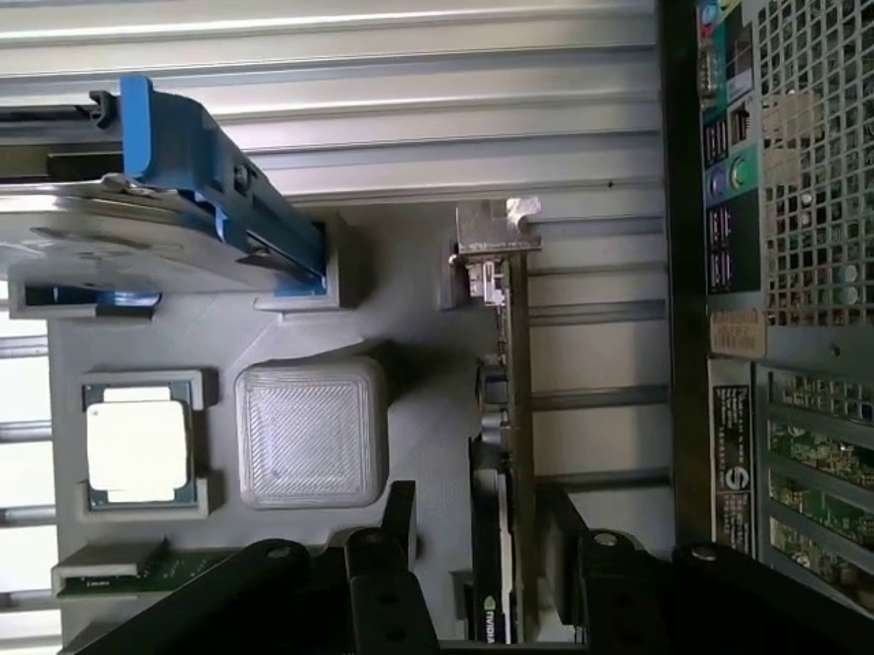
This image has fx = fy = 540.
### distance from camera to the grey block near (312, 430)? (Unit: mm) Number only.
102

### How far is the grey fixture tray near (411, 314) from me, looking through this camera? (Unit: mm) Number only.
242

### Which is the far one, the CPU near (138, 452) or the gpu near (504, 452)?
CPU

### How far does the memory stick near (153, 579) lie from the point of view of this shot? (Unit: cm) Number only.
21.8

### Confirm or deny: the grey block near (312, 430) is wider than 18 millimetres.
Yes

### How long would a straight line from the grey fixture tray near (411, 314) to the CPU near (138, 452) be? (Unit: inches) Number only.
5.1

